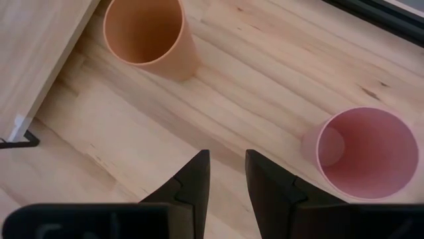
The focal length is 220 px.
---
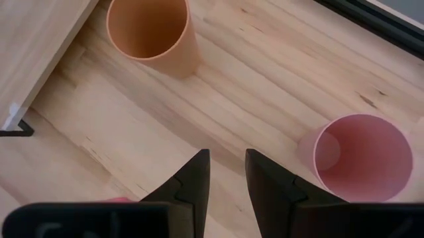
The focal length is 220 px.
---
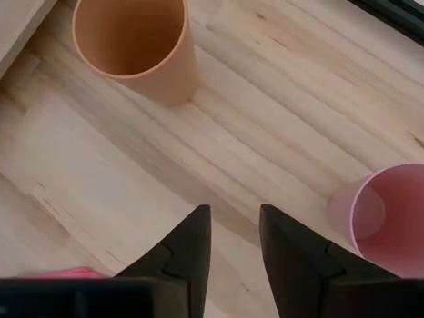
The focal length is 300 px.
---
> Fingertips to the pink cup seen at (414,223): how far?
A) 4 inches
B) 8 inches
B) 8 inches
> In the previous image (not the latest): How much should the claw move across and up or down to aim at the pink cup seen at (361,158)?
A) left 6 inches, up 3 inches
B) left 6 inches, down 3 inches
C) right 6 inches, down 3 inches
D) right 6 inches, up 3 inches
C) right 6 inches, down 3 inches
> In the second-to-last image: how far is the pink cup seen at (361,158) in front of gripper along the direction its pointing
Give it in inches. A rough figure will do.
5 inches
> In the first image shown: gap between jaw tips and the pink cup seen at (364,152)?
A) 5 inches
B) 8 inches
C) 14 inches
B) 8 inches
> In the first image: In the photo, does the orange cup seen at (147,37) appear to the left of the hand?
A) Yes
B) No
A) Yes
